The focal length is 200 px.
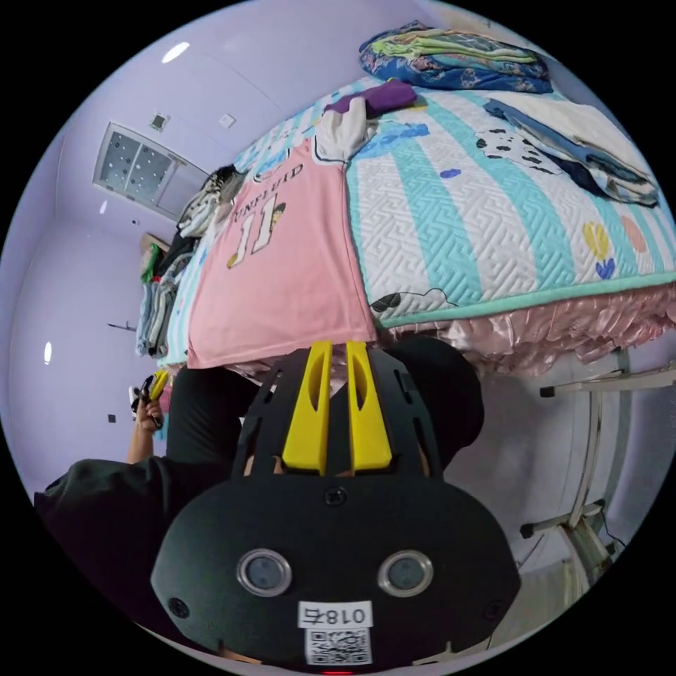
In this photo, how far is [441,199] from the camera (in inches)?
6.95

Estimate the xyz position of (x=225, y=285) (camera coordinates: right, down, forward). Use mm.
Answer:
(-264, -135, 401)

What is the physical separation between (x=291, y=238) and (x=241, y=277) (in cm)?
14.8

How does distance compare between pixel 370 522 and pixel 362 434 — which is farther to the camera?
pixel 362 434

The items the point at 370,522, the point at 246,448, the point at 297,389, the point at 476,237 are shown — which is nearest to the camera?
the point at 370,522

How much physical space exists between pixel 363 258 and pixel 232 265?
34.7 cm

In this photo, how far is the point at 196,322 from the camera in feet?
1.500

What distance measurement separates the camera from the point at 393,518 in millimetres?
39

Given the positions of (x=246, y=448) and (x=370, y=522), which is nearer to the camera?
(x=370, y=522)

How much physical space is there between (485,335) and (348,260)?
0.636 ft

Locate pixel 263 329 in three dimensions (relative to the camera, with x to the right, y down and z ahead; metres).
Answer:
(-0.130, -0.024, 0.318)

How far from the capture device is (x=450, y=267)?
17.3 cm

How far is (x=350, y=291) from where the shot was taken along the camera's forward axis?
228 mm

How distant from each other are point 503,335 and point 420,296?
0.127m

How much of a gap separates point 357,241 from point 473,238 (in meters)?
0.135

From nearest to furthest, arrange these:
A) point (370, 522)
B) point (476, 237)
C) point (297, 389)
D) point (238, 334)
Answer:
point (370, 522) < point (297, 389) < point (476, 237) < point (238, 334)

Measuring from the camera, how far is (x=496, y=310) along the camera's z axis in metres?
0.166

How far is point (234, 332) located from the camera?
0.364m

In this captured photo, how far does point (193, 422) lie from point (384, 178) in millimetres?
618

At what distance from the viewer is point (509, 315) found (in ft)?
0.556

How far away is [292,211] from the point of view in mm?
324

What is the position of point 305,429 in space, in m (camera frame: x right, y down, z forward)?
(-0.013, 0.031, 0.068)

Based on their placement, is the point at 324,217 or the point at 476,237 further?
the point at 324,217
